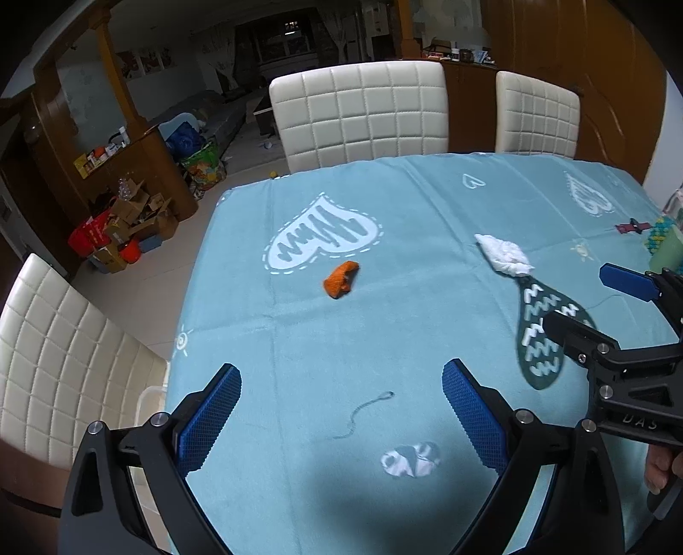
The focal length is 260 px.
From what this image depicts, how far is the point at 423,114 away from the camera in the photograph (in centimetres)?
47.9

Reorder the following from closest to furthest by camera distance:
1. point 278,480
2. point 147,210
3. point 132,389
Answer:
1. point 278,480
2. point 132,389
3. point 147,210

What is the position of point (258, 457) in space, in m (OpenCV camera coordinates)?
(-0.079, 0.158, 0.202)

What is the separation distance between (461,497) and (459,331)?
0.167 m

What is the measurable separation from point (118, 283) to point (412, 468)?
95.95 inches

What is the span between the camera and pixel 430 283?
290 millimetres

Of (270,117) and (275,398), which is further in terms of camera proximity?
(270,117)

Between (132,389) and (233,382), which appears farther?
(132,389)

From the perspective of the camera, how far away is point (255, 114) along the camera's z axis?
2464 millimetres

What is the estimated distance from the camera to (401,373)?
0.774 feet

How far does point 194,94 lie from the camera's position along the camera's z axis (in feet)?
10.498

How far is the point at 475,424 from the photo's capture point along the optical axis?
7.6 cm

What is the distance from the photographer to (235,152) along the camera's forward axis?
269.0 centimetres

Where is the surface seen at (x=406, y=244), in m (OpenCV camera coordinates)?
(0.084, -0.060, 0.331)

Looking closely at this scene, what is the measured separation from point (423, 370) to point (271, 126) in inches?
128.96

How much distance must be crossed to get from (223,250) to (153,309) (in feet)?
4.758

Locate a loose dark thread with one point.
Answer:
(363, 405)

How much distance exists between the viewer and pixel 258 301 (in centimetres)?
31.0
